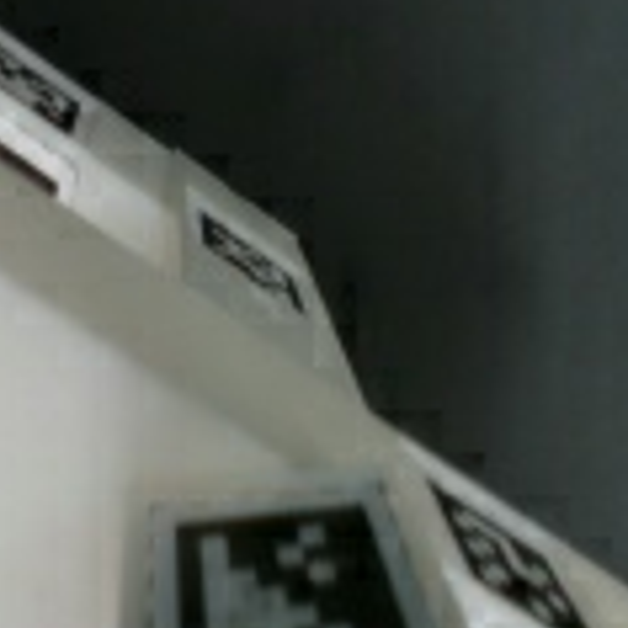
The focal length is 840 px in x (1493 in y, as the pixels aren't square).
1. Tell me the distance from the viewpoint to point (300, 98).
~7.3 inches.
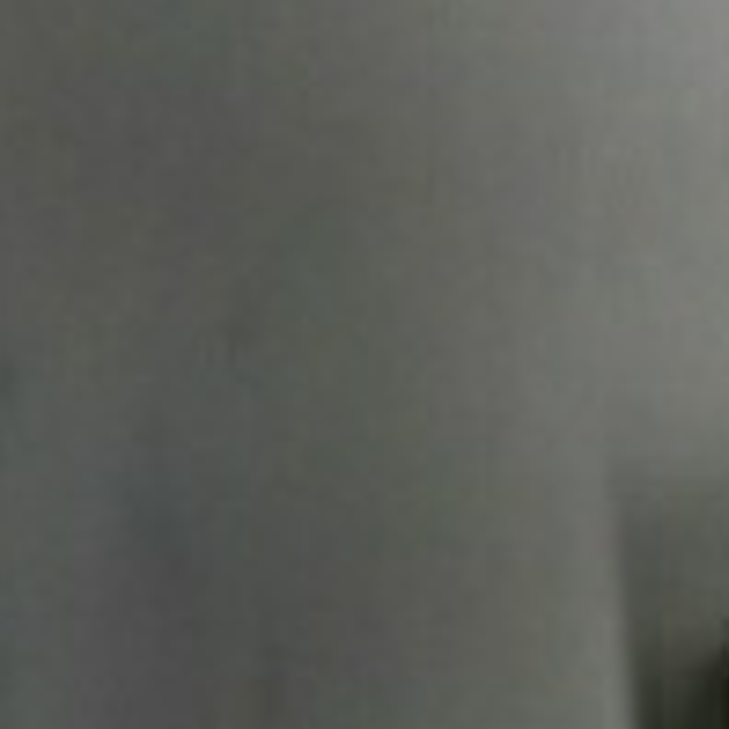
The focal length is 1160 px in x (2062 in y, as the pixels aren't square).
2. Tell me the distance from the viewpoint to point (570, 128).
~7.7 inches.
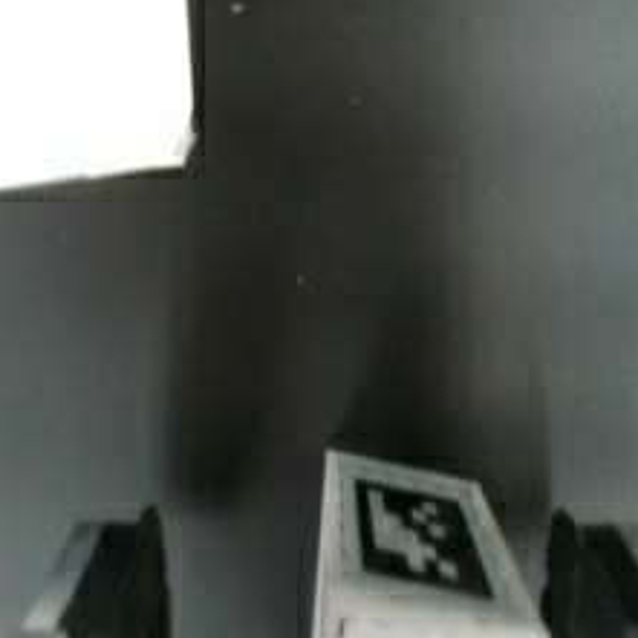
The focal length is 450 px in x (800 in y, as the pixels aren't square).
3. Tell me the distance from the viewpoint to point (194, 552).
~3.7 inches.
